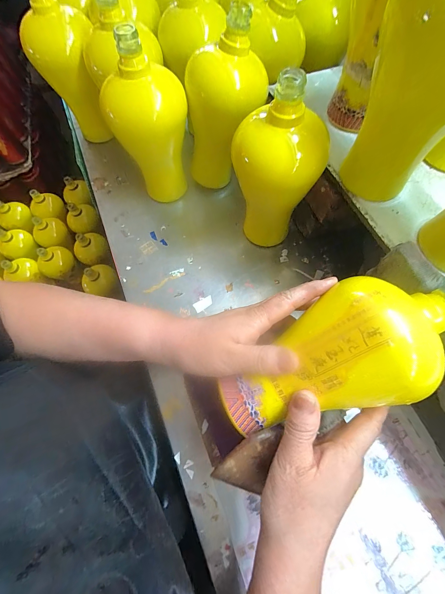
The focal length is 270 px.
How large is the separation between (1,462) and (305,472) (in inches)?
8.07

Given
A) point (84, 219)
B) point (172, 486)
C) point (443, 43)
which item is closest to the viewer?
point (443, 43)

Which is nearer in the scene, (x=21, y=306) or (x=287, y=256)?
(x=21, y=306)

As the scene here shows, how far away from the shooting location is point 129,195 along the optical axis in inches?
18.85

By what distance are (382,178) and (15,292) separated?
0.399m

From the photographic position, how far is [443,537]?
27.1 cm

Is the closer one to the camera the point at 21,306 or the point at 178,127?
the point at 21,306

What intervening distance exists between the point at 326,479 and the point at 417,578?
20.1 cm

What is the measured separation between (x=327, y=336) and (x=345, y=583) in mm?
261

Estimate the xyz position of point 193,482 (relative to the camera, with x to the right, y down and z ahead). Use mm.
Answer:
(-33, 210, 300)

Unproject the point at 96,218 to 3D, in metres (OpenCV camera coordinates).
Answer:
(-0.439, -0.275, 0.927)

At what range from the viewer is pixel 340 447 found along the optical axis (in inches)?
7.90

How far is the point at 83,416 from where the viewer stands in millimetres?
237

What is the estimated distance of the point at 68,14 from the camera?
38.8 cm

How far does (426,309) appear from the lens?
0.208m

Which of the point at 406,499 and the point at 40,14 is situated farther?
the point at 40,14

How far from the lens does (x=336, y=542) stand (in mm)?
274

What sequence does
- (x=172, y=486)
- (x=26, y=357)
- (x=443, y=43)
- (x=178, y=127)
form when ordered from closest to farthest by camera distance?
(x=443, y=43)
(x=26, y=357)
(x=172, y=486)
(x=178, y=127)

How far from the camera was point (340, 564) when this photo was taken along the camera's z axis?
266 mm

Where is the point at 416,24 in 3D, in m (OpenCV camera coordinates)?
(0.129, -0.180, 0.176)

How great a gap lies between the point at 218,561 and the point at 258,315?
10.35 inches

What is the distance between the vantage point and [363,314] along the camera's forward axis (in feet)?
0.609

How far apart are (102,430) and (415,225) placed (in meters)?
0.366
